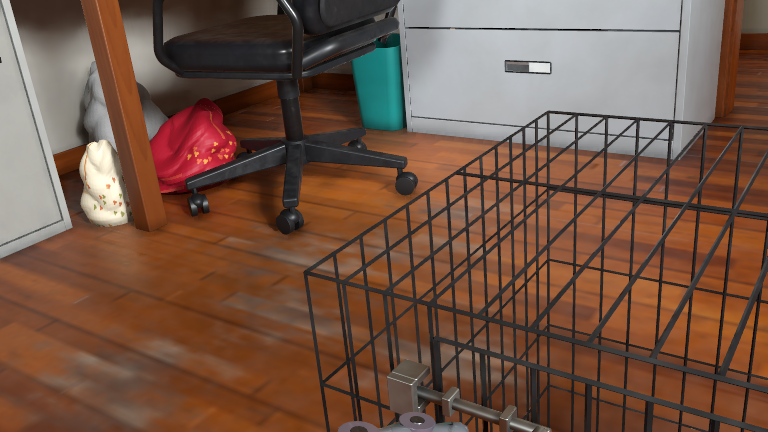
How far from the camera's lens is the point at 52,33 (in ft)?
7.800

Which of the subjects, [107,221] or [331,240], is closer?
[331,240]

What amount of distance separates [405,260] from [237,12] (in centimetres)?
179.5

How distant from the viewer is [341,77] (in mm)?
3249

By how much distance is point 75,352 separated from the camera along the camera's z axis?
4.608ft

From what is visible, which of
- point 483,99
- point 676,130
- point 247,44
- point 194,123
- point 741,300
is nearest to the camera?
point 741,300

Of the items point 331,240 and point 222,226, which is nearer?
point 331,240

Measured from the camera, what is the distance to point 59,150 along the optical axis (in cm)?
246.0

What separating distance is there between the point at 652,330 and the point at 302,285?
2.344 feet

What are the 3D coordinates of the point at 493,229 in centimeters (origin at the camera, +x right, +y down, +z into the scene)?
(26.4, 3.3, 175.6)

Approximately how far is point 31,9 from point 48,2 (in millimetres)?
65

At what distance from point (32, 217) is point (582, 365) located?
1461 mm

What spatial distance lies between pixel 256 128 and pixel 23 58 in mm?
1063

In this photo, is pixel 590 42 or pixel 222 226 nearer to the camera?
pixel 222 226

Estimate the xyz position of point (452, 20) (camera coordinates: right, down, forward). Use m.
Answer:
(0.218, -0.623, 2.320)

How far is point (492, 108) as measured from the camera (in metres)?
2.355

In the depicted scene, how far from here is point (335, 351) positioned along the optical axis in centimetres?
132.8

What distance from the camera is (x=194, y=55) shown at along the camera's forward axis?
1.816m

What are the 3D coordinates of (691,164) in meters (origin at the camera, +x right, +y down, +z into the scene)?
(0.862, -0.144, 2.039)

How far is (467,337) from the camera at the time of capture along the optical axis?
1.332 metres

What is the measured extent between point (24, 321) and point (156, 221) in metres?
0.477

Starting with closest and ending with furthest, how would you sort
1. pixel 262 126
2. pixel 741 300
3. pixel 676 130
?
1. pixel 741 300
2. pixel 676 130
3. pixel 262 126

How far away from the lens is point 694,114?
214.3 centimetres
